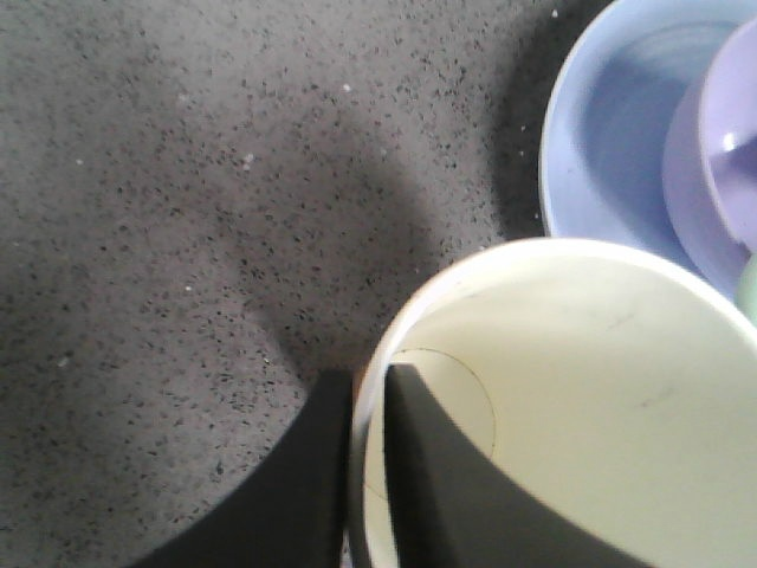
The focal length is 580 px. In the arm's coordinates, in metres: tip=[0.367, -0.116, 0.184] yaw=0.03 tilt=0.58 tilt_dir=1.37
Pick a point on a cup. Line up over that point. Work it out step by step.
Cup: at (595, 367)
Going straight down, the gripper lands at: (366, 406)
Gap right in the picture ≈ 0.063 m
Gap up in the picture ≈ 0.009 m
Picture right, in the arm's axes = (cos(yaw), sin(yaw)) = (cos(0.03), sin(0.03)) = (1.000, 0.030)
Picture up, in the arm's axes = (-sin(yaw), cos(yaw)) = (-0.030, 1.000)
Move = gap right · picture right + gap up · picture up = 0.063 · (1.000, 0.030) + 0.009 · (-0.030, 1.000) = (0.063, 0.011) m
Target = tip + move = (0.367, -0.116) + (0.063, 0.011) = (0.430, -0.105) m
Length of the move = √(0.063² + 0.011²) = 0.064 m
Lined up before moving (within 0.02 m)? 0.064 ≥ 0.02, so no
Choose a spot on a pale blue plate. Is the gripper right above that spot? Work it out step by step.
Pale blue plate: at (627, 73)
Going straight down, the gripper lands at: (366, 406)
Gap right in the picture ≈ 0.133 m
Gap up in the picture ≈ 0.139 m
Picture right, in the arm's axes = (cos(yaw), sin(yaw)) = (cos(0.03), sin(0.03)) = (1.000, 0.030)
Picture up, in the arm's axes = (-sin(yaw), cos(yaw)) = (-0.030, 1.000)
Move = gap right · picture right + gap up · picture up = 0.133 · (1.000, 0.030) + 0.139 · (-0.030, 1.000) = (0.129, 0.143) m
Target = tip + move = (0.367, -0.116) + (0.129, 0.143) = (0.496, 0.027) m
Length of the move = √(0.129² + 0.143²) = 0.193 m
Lined up (within 0.02 m)? 0.193 ≥ 0.02, so no
